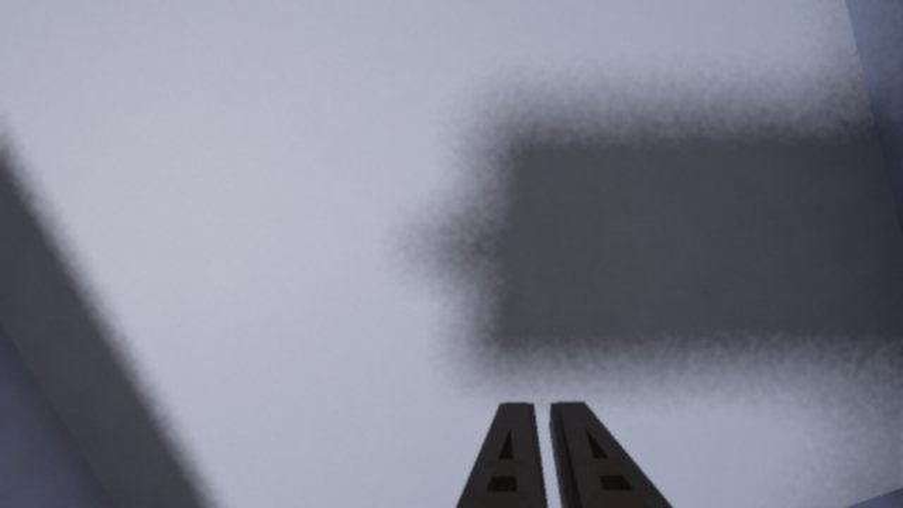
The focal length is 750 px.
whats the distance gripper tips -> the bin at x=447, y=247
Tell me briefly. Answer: Measured from the fingertips, the bin is 2.4 inches away.
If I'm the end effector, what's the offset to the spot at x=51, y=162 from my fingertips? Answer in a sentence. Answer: Using the gripper's own axes, the move from the fingertips to the spot at x=51, y=162 is 3.6 inches left, 0.3 inches up and 2.4 inches forward.
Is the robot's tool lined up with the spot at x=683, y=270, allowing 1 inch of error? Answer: Nope
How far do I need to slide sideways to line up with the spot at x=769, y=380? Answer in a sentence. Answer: Compared with the fingertips, the spot at x=769, y=380 sits off to the side by 2.3 inches right.
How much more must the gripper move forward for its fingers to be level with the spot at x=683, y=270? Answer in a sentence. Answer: The forward distance from the fingertips along the approach axis to the spot at x=683, y=270 is 2.3 inches.
